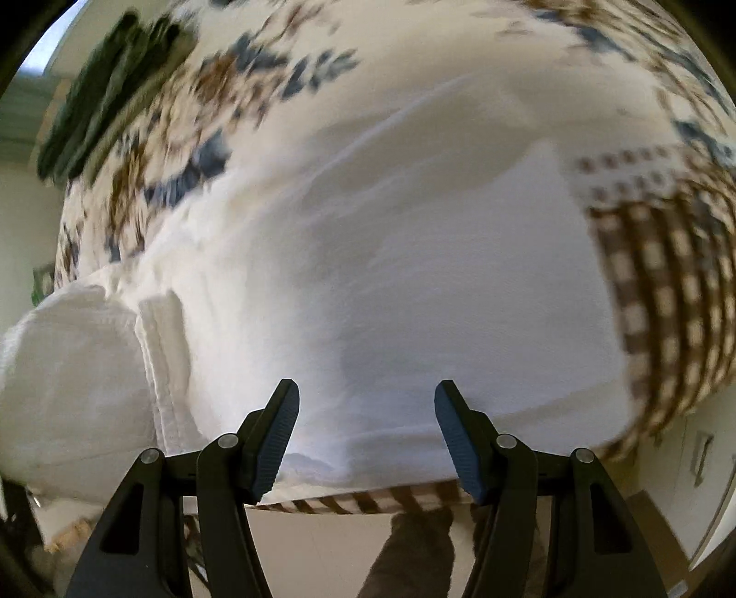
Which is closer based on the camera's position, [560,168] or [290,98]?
[560,168]

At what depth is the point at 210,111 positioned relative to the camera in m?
0.221

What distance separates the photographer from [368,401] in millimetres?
155

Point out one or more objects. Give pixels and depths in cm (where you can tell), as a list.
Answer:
- patterned bedcover [275,69]
- white pants [368,275]: 15.3 cm

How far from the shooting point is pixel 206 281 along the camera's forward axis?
0.685 ft

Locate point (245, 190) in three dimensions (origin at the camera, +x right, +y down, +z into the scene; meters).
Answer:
(-0.095, -0.095, 0.193)

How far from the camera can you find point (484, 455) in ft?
0.226

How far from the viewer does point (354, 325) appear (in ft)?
0.514

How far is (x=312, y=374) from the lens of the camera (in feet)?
0.552

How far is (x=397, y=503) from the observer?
0.174 metres

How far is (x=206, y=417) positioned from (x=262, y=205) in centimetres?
18.9

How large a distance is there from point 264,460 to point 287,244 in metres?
0.134

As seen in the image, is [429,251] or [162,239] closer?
[429,251]

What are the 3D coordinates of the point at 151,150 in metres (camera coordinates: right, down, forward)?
(-0.312, -0.234, 0.267)

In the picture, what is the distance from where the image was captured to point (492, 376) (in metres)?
0.127

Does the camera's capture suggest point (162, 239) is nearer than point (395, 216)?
No
